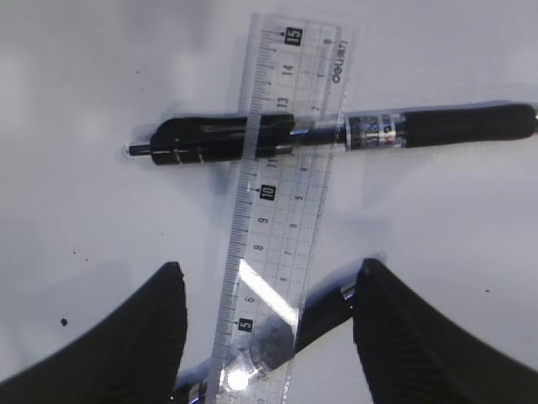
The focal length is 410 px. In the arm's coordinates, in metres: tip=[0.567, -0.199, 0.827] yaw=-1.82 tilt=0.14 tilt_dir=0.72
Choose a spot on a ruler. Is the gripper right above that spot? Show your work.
Ruler: pixel (298, 67)
Going straight down, the gripper lands at: (272, 238)
Gap right in the image ≈ 0.006 m
Gap up in the image ≈ 0.056 m
Image right, in the arm's axes = (cos(yaw), sin(yaw)) = (cos(-1.82), sin(-1.82)) = (-0.247, -0.969)
Image up, in the arm's axes = (-sin(yaw), cos(yaw)) = (0.969, -0.247)
Move = gap right × image right + gap up × image up = 0.006 × (-0.247, -0.969) + 0.056 × (0.969, -0.247) = (0.053, -0.020) m
New position = tip + move = (0.567, -0.199) + (0.053, -0.020) = (0.620, -0.219) m
Length of the move = √(0.053² + (-0.020)²) = 0.057 m
Lined up (within 0.02 m)? 0.057 ≥ 0.02, so no
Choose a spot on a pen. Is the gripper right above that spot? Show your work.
Pen: pixel (197, 139)
Going straight down, the gripper lands at: (272, 238)
Gap right in the image ≈ -0.027 m
Gap up in the image ≈ 0.032 m
Image right, in the arm's axes = (cos(yaw), sin(yaw)) = (cos(-1.82), sin(-1.82)) = (-0.247, -0.969)
Image up, in the arm's axes = (-sin(yaw), cos(yaw)) = (0.969, -0.247)
Move = gap right × image right + gap up × image up = -0.027 × (-0.247, -0.969) + 0.032 × (0.969, -0.247) = (0.038, 0.018) m
New position = tip + move = (0.567, -0.199) + (0.038, 0.018) = (0.605, -0.181) m
Length of the move = √(0.038² + 0.018²) = 0.042 m
Lined up (within 0.02 m)? 0.042 ≥ 0.02, so no
